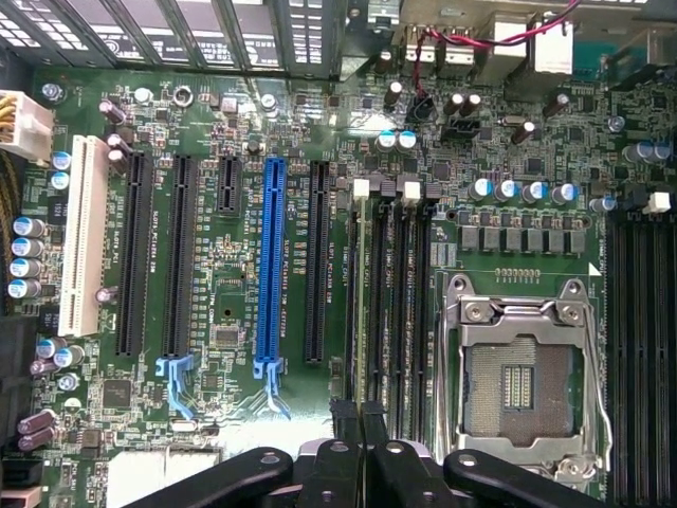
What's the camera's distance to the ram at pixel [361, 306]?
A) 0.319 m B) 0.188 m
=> B) 0.188 m
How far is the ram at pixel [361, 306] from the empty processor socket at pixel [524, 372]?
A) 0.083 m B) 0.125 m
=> A) 0.083 m
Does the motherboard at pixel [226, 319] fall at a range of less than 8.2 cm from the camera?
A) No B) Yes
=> A) No
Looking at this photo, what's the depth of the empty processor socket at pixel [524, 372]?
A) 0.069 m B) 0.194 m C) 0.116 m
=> B) 0.194 m
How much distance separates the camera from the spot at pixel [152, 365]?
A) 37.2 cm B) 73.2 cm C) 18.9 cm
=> C) 18.9 cm
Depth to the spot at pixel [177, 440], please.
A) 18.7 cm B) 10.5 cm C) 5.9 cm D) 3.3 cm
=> A) 18.7 cm
